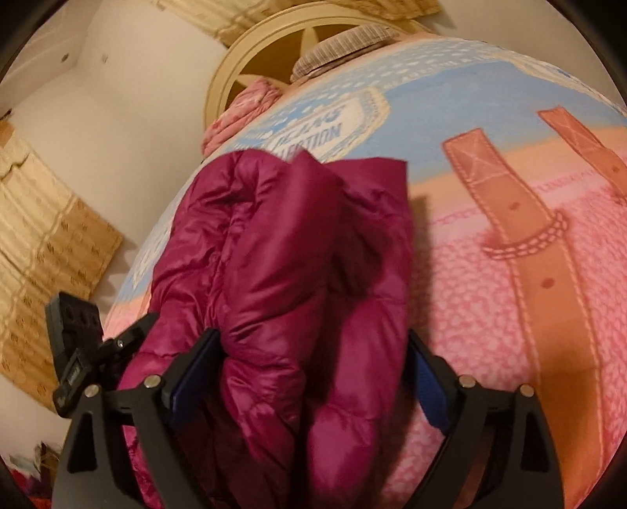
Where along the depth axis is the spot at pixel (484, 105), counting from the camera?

About 15.2 cm from the camera.

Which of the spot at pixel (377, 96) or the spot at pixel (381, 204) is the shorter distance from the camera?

Going with the spot at pixel (381, 204).

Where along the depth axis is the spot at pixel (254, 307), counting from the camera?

About 8.7 cm from the camera.

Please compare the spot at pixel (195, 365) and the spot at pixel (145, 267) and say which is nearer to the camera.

The spot at pixel (195, 365).

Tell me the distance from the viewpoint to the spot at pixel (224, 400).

I'd say 8.6 cm.

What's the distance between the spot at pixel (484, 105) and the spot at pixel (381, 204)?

Just about 19.5 cm.

